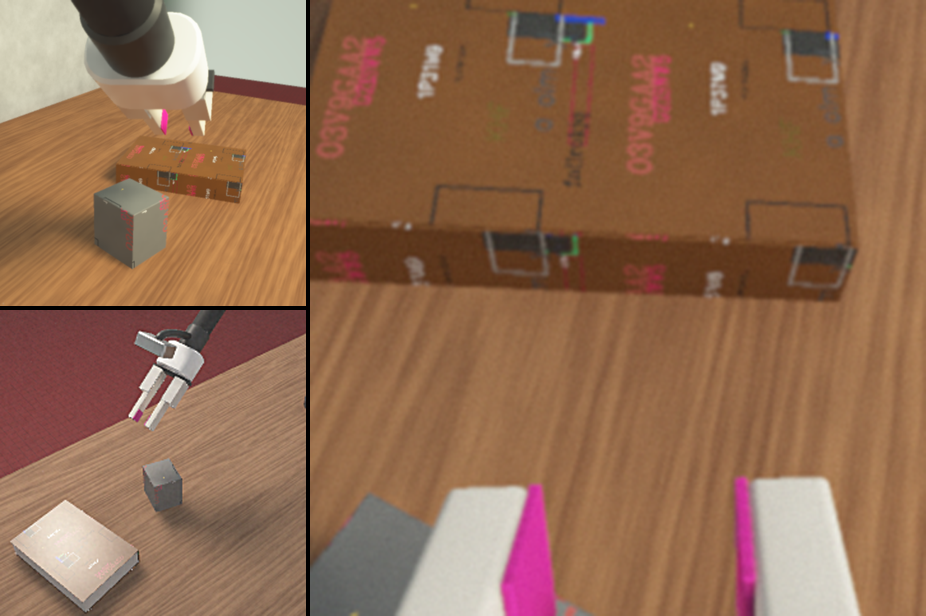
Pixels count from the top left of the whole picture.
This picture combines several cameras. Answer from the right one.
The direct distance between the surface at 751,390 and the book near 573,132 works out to 4 in.
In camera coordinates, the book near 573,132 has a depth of 14 in.
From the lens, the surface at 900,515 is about 12 in away.
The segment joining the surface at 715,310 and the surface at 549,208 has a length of 3 in.
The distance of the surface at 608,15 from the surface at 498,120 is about 3 in.
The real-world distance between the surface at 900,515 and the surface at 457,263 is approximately 7 in.
